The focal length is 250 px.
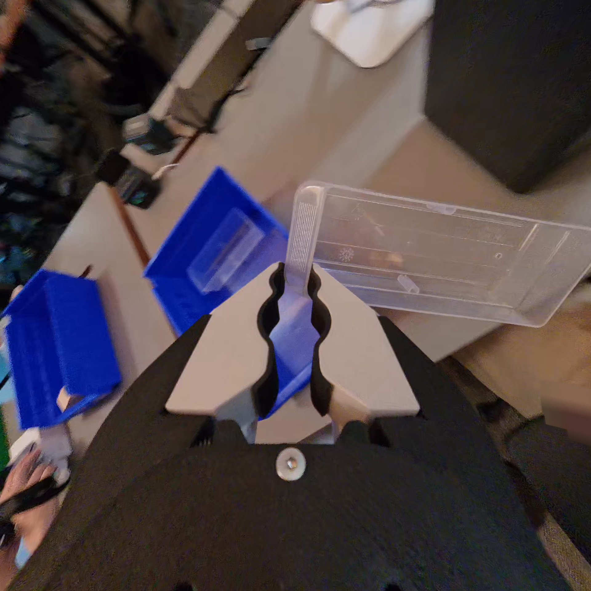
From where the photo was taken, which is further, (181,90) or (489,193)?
(181,90)

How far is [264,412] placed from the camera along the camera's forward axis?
7.5 centimetres

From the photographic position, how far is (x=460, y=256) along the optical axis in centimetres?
14.5

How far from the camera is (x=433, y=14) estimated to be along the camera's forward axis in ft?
0.687

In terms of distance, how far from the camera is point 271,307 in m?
0.107

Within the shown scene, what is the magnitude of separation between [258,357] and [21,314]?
85.5 cm

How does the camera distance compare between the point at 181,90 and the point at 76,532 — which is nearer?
the point at 76,532

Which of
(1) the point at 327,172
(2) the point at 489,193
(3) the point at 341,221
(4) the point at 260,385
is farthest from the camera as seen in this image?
(1) the point at 327,172

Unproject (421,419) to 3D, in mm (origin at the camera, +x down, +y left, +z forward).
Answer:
(31, -32, 63)

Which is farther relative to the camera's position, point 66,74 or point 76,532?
point 66,74

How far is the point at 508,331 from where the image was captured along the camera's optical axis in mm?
361

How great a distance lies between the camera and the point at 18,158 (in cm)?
229.1

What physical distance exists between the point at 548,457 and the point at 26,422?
0.888 metres

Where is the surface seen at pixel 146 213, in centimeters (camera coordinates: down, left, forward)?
(-18.4, 33.6, 55.9)

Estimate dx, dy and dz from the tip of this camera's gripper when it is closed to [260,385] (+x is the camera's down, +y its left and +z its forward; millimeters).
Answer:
(40, 10, -82)

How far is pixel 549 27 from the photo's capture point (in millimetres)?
150

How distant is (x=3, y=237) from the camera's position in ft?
6.956

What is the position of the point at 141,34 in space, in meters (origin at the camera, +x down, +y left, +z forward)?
(-1.842, 1.085, 1.750)

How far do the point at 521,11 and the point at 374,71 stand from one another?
0.259 meters

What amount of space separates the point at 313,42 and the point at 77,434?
0.971 metres

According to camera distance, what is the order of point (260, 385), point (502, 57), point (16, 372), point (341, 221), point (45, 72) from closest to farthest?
point (260, 385) → point (341, 221) → point (502, 57) → point (16, 372) → point (45, 72)

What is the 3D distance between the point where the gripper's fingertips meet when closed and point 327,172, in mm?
298

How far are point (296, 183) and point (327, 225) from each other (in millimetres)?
307

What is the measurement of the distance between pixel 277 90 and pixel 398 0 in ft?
0.670

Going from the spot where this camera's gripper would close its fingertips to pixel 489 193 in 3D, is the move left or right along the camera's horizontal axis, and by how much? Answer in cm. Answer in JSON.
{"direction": "right", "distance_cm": 23.4}

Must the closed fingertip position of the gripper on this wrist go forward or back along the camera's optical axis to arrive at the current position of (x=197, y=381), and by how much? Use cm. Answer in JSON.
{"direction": "back", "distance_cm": 8.1}

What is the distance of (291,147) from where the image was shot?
1.362 feet
